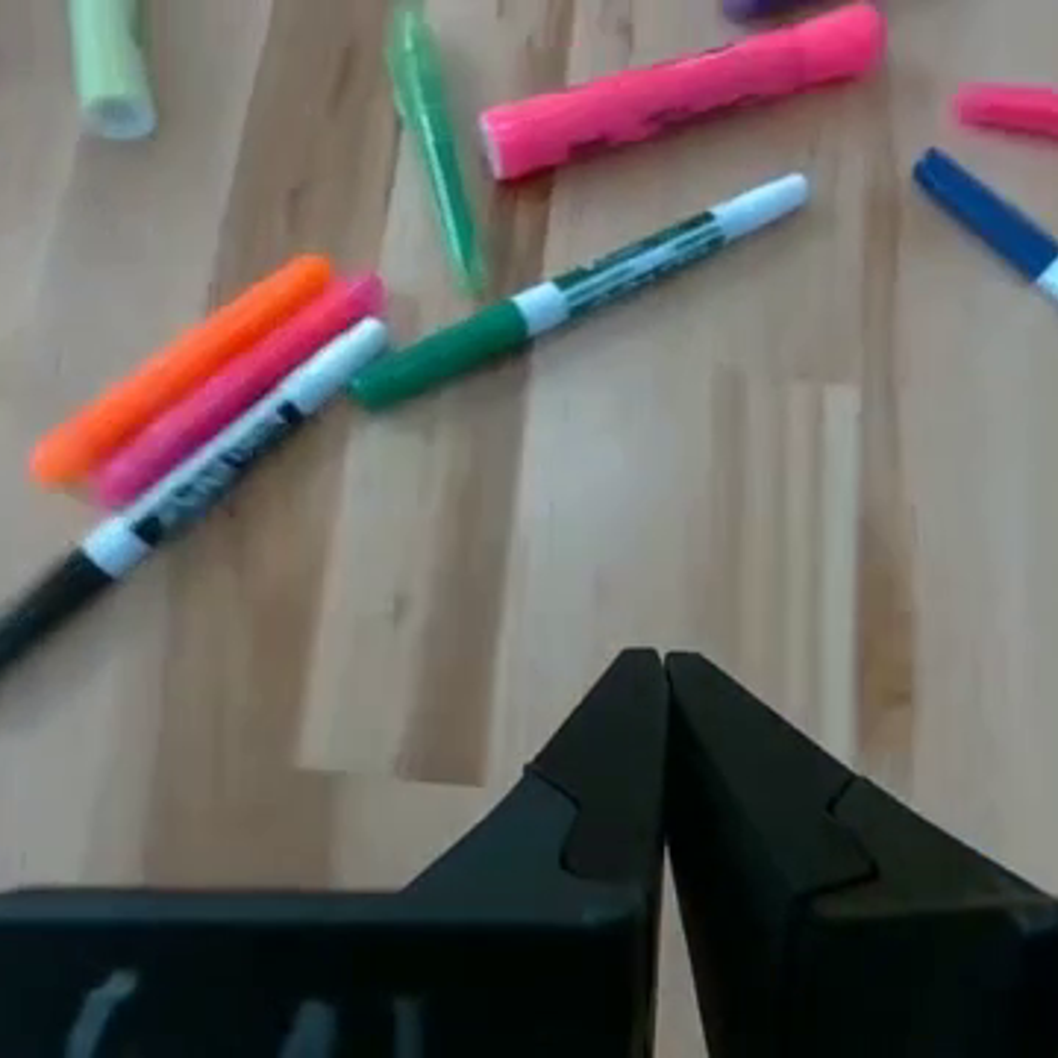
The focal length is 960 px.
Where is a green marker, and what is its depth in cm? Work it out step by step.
Position in the image: (495, 336)
Edges: (357, 396), (807, 191)
Span in the image = sqrt((807 - 357)**2 + (396 - 191)**2) = 494 px
Physical span ~ 13.6 cm
Depth = focal length * physical span / span in the image = 960 * 13.6 / 494 = 26.4 cm
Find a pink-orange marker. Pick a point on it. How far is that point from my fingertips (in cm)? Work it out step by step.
Where the fingertips would meet: at (677, 706), depth ~ 11.0 cm
Pink-orange marker: at (351, 304), depth ~ 24.8 cm
Forward = object depth - fingertip depth = 24.8 - 11.0 = 13.8 cm
Right of the fingertips ~ -7.2 cm
Down from the fingertips ~ -8.0 cm
Straight-line distance = sqrt(forward**2 + right**2 + down**2) = sqrt(13.8**2 + (-7.2)**2 + (-8.0)**2) = 17.5 cm
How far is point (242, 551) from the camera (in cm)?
23.5
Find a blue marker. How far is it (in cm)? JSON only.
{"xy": [965, 195], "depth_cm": 26.6}
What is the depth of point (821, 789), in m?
0.072
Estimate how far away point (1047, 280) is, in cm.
26.2
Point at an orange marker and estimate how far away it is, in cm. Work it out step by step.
Position in the image: (83, 442)
Edges: (37, 477), (320, 258)
Span in the image = sqrt((320 - 37)**2 + (477 - 258)**2) = 358 px
Physical span ~ 8.9 cm
Depth = focal length * physical span / span in the image = 960 * 8.9 / 358 = 23.9 cm
